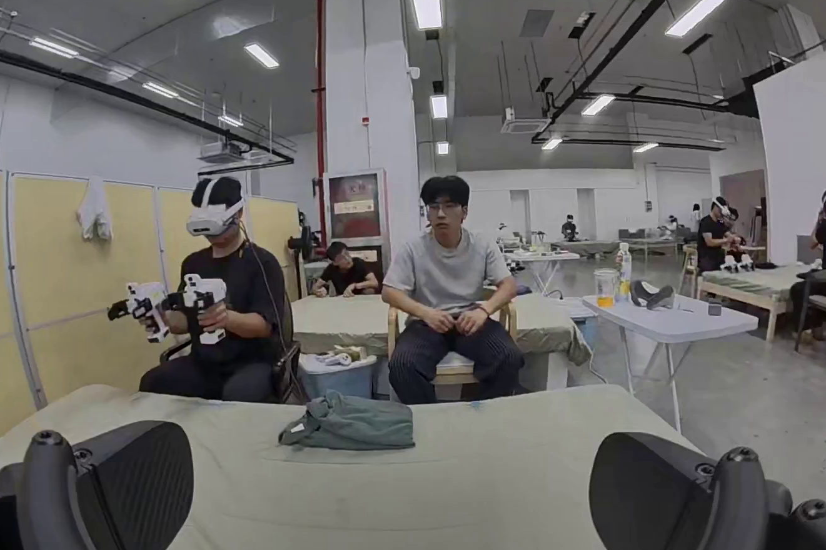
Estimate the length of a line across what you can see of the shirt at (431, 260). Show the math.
True span ≈ 41.5 cm
Endpoints: (401, 247), (484, 283)
Apparent span = √((484 − 401)² + (283 − 247)²) = 90 px
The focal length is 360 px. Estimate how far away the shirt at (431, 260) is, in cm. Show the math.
Depth = focal length × true span / apparent span = 360 × 41.5 / 90 = 166.0 cm
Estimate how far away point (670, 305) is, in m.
0.963
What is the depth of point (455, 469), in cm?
68.4
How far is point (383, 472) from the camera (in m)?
0.688
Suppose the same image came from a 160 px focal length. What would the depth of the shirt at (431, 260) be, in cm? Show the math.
Depth = focal length × true span / apparent span = 160 × 41.5 / 90 = 73.8 cm
